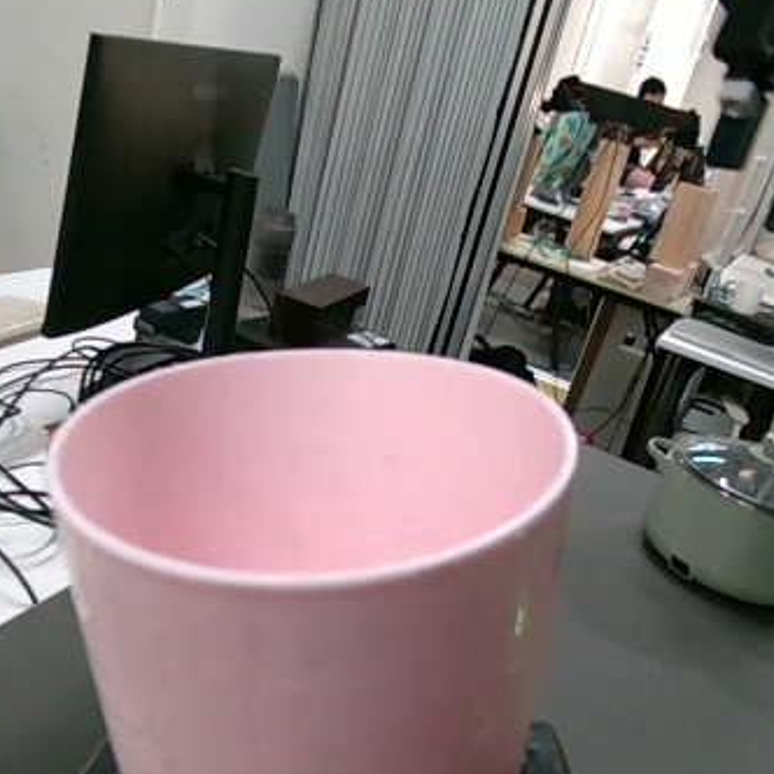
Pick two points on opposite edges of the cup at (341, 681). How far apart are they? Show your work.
Actual span ≈ 5.6 cm
Endpoints: (96, 681), (537, 681)
Span in the image = 537 − 96 = 441 px
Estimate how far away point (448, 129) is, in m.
2.530
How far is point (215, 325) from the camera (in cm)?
120.1
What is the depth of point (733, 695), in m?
0.952
